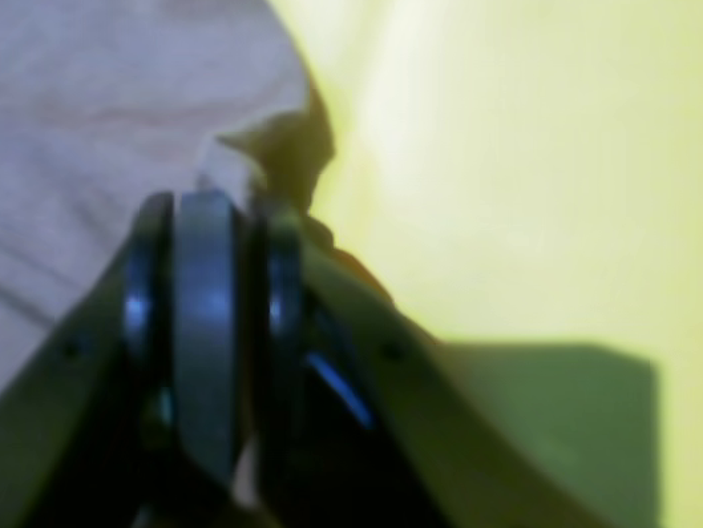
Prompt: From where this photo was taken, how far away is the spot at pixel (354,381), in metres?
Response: 0.083 m

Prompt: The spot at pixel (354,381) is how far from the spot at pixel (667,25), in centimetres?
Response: 12.7 cm

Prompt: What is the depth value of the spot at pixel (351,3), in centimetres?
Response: 16.4 cm

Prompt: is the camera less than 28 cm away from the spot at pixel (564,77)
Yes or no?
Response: yes

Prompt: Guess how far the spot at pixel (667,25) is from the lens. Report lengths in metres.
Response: 0.170 m

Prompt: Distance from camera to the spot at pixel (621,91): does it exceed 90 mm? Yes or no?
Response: yes

